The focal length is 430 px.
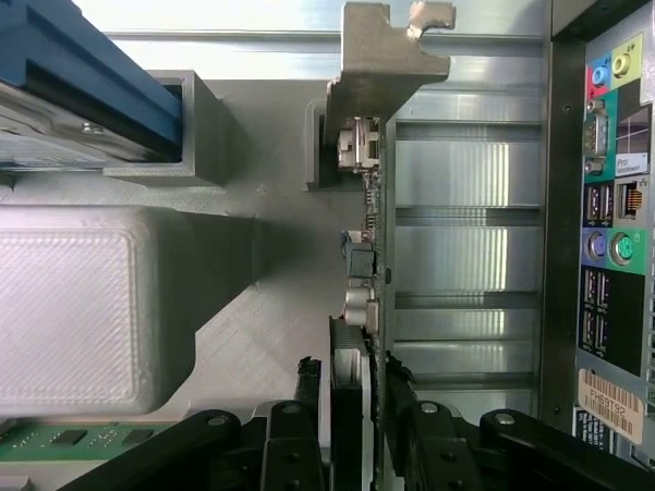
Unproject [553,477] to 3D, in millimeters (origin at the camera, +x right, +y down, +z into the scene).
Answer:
(45, 47, 85)

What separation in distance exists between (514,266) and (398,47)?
0.152 metres

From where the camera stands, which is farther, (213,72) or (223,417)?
(213,72)

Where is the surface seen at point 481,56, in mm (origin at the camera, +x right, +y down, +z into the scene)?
(71, -88, 197)

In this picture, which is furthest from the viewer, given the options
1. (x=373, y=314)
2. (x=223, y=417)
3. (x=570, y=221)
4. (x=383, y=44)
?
(x=570, y=221)

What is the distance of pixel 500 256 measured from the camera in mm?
202

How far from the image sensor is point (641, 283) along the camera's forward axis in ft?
0.491

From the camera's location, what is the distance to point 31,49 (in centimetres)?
7.8

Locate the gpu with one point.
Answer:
(362, 252)

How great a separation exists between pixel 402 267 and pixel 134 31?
165 millimetres

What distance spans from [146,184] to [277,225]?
0.192ft

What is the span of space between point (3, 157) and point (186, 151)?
2.53 inches

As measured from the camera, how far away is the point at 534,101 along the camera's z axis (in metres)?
0.198

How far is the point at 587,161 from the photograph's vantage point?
6.95 inches

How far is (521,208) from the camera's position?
0.200 metres

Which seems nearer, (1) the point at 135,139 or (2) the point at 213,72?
(1) the point at 135,139

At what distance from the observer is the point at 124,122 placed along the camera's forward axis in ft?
0.385

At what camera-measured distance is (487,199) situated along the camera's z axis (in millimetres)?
200
